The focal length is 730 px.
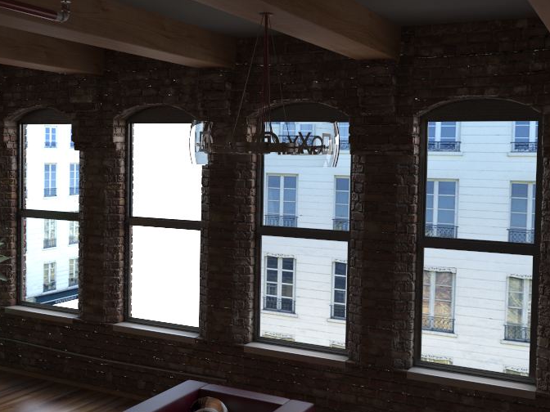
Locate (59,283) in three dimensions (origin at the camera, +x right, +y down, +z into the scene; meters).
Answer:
(-2.28, 0.82, 7.61)

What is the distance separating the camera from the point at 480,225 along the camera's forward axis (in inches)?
224

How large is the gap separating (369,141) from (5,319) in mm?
4562

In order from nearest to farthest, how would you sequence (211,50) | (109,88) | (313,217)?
1. (211,50)
2. (313,217)
3. (109,88)

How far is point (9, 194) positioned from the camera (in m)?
7.73

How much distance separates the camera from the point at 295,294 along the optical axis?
21.0 ft

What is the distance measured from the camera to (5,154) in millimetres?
7695

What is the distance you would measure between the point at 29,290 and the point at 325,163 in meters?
5.20

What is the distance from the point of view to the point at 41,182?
7.68 m

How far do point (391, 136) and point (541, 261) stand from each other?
1443 mm

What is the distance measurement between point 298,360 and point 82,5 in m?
3.40

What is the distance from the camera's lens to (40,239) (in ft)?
25.3

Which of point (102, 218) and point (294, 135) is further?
point (102, 218)

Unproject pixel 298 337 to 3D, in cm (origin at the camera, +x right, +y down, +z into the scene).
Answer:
(20, 115, 640)

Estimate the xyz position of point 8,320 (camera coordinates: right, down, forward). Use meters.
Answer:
(-2.86, 1.24, 7.73)

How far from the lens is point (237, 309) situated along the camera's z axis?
6500 mm

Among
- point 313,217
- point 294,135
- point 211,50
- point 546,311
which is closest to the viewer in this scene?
point 294,135

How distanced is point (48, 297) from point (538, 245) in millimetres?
4948

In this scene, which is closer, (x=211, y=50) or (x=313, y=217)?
(x=211, y=50)

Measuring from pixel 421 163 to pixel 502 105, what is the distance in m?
0.76

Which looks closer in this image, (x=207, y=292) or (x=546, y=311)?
(x=546, y=311)

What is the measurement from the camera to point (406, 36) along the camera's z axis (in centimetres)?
562

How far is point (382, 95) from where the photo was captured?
5.56m
